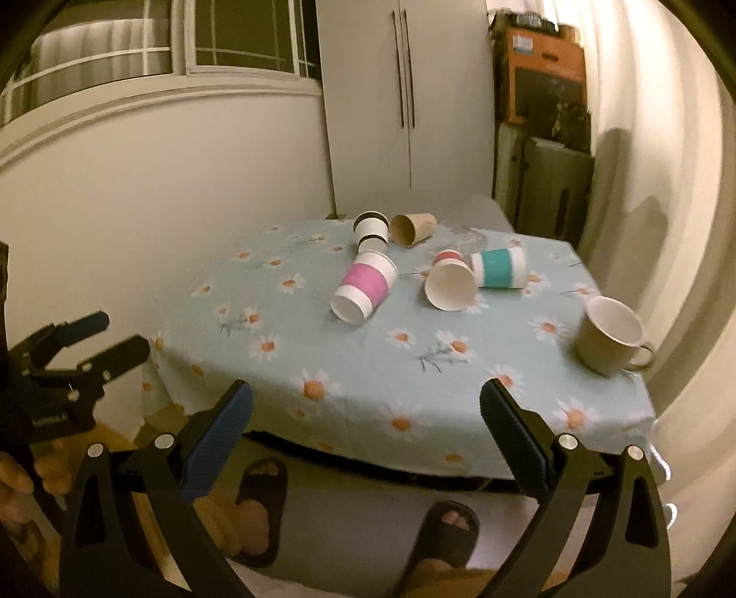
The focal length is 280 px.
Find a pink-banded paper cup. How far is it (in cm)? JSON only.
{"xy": [371, 275], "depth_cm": 37.8}
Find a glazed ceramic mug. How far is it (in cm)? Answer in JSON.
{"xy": [601, 352], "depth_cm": 24.6}
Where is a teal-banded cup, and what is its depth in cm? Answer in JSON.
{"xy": [499, 268], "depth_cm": 39.4}
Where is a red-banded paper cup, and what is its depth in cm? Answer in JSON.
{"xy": [451, 287], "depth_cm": 38.0}
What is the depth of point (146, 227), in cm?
59.6
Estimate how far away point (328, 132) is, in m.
1.512
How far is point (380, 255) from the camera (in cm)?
39.8
